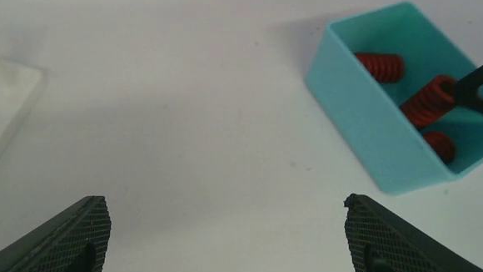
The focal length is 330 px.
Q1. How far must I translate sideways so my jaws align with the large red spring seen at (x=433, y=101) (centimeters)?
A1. right by 16.9 cm

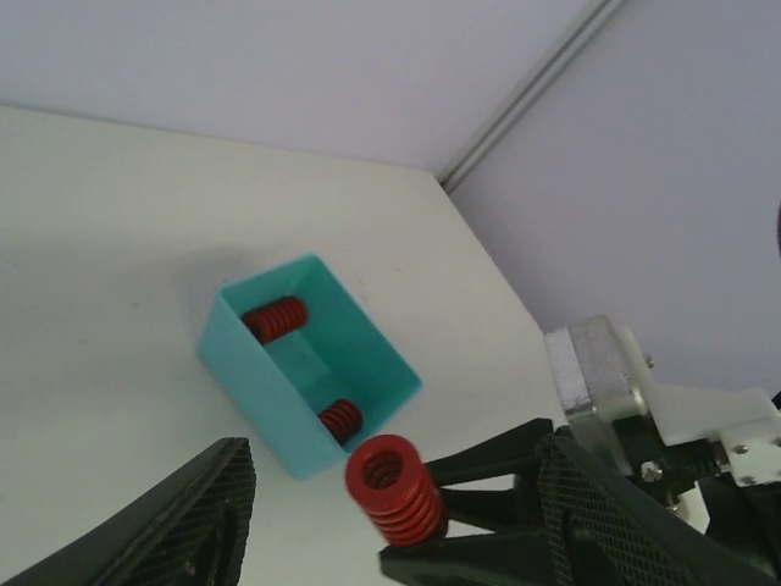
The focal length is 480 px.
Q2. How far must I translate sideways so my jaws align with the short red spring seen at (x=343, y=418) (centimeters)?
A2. left by 3.5 cm

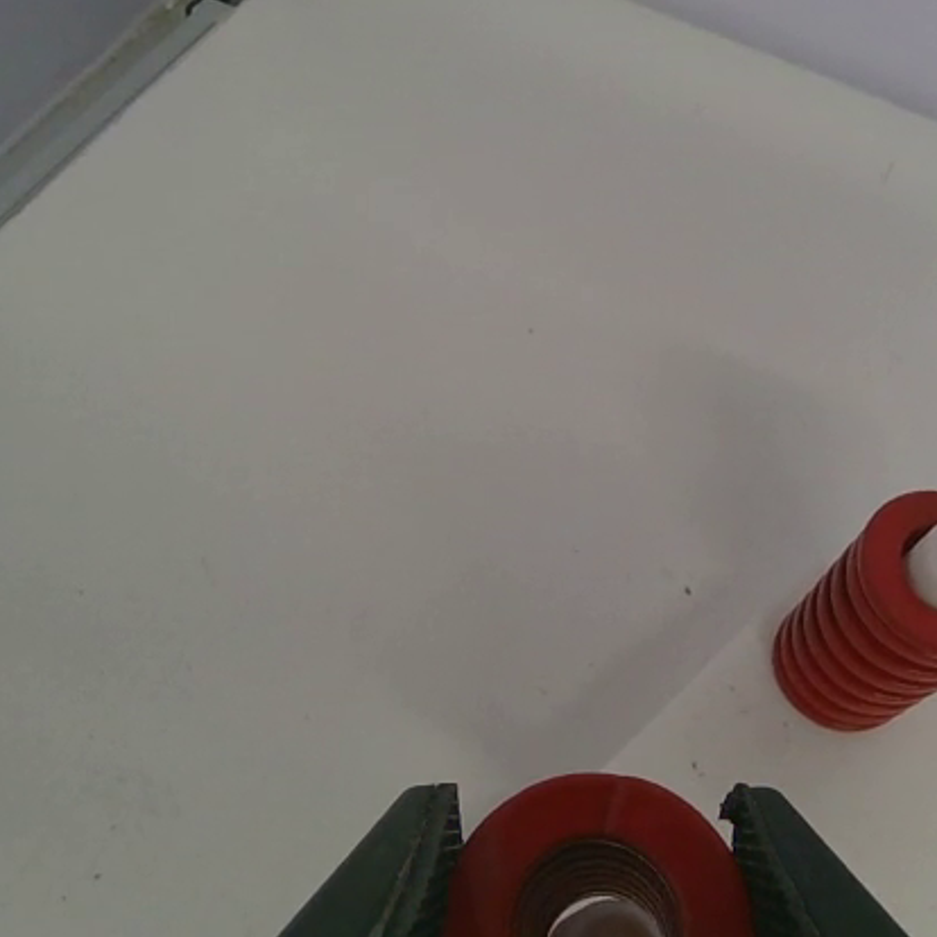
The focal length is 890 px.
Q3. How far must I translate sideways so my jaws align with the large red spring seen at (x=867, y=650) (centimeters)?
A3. right by 4.7 cm

